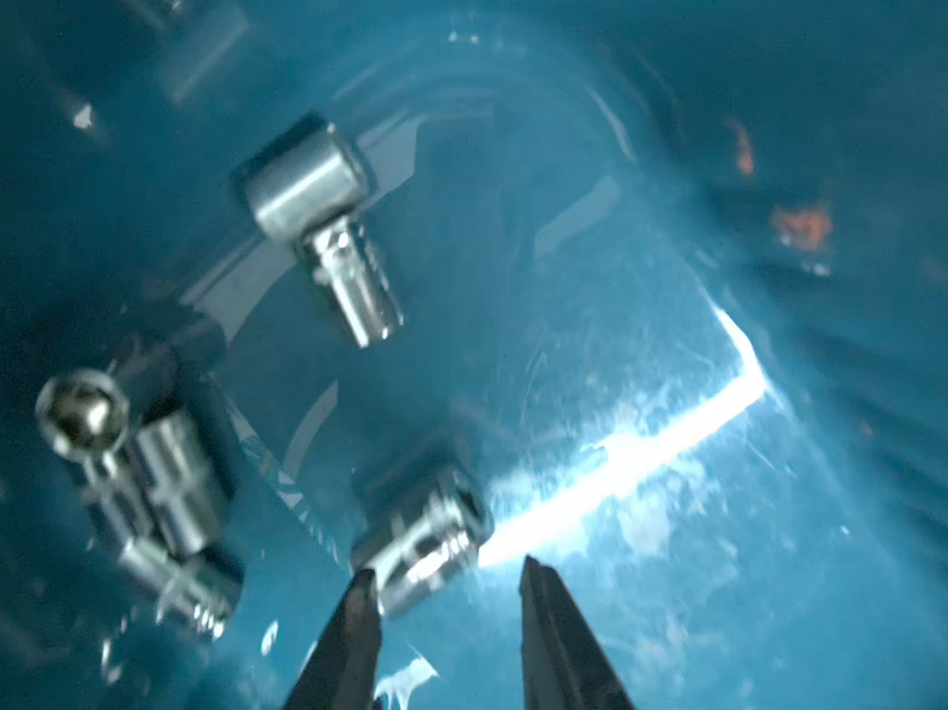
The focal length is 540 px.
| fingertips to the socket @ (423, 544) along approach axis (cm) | 1.4 |
